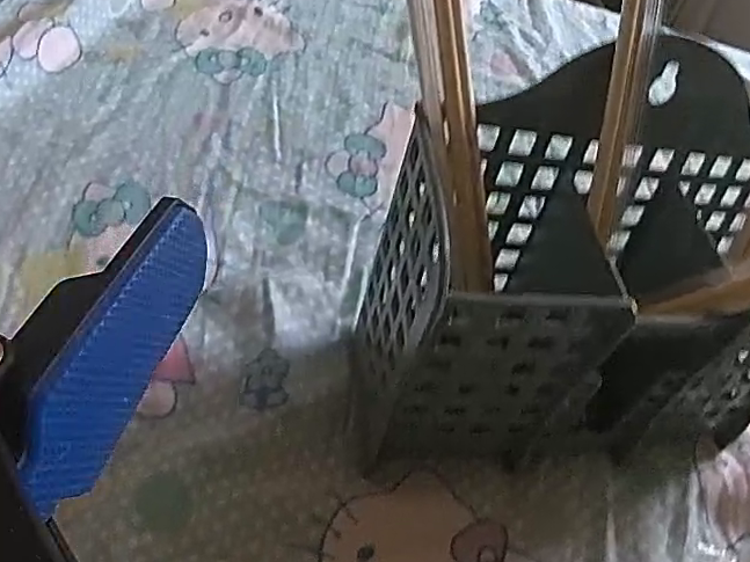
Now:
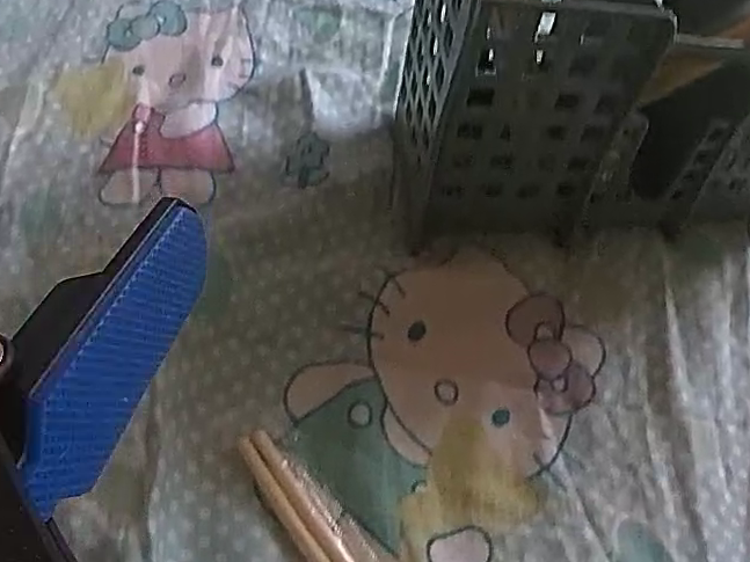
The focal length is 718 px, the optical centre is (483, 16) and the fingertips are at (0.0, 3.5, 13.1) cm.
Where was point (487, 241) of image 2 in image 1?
[439, 466]
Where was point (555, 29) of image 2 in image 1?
[517, 315]
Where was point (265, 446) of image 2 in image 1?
out of view
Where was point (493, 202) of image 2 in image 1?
[447, 435]
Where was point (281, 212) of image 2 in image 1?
[239, 435]
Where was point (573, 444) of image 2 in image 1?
out of view
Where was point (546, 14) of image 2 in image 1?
[509, 305]
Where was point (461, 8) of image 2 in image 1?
[429, 274]
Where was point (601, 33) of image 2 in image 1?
[560, 318]
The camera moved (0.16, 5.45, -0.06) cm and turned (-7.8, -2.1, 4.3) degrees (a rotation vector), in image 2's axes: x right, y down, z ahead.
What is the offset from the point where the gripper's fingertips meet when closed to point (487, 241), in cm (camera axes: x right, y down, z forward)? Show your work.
Match in image 1: (439, 466)
Lens distortion: too large to triangulate
Depth by eye ≈ 25.1 cm
Right of the camera ≈ 0.1 cm
Down from the camera ≈ 8.2 cm
From the fingertips = (right, down, depth) - fingertips = (0.1, 8.2, 25.1) - (0.0, 3.5, 13.1) = (0.1, 4.7, 12.0) cm
Would closing now pinch that exact spot? no
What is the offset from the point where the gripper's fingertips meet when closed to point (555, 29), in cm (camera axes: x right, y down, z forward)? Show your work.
Match in image 1: (517, 315)
Lens distortion: too large to triangulate
Depth by eye ≈ 20.2 cm
Right of the camera = (x - centre x) * depth / focal length = (555 - 483) * 20.2 / 718 = 2.0 cm
Down from the camera = (y - centre y) * depth / focal length = (29 - 16) * 20.2 / 718 = 0.4 cm
From the fingertips = (right, down, depth) - fingertips = (2.0, 0.4, 20.2) - (0.0, 3.5, 13.1) = (2.0, -3.1, 7.1) cm
Would closing now pinch that exact spot? no
